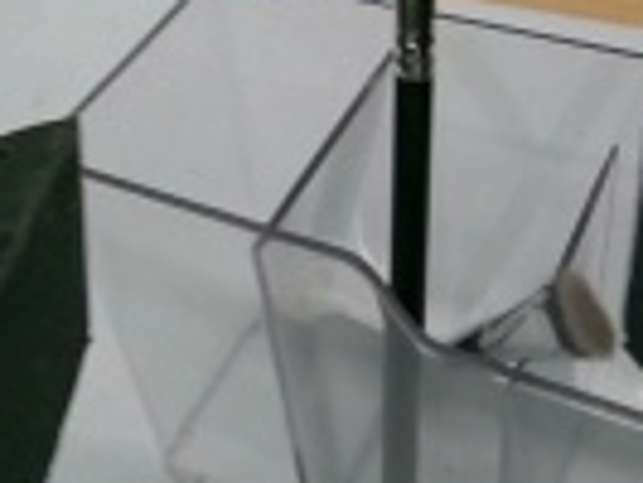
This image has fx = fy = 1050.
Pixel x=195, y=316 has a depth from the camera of 19 centimeters.
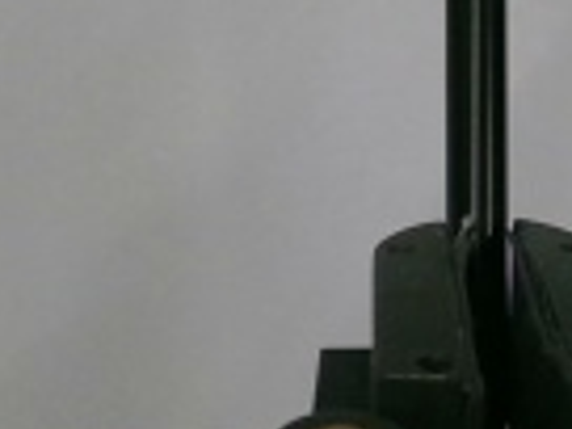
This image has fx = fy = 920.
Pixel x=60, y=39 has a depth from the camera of 21 centimeters.
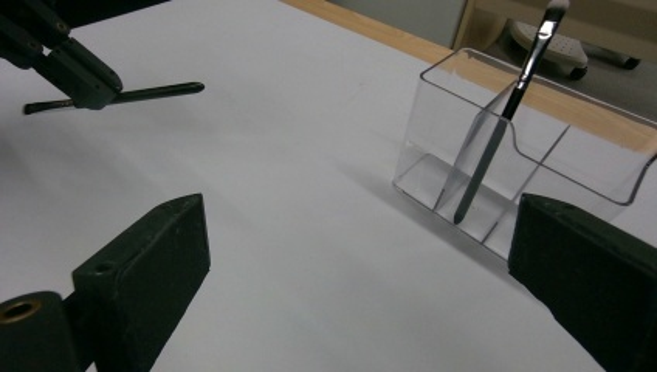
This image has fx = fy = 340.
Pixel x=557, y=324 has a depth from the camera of 21 centimeters.
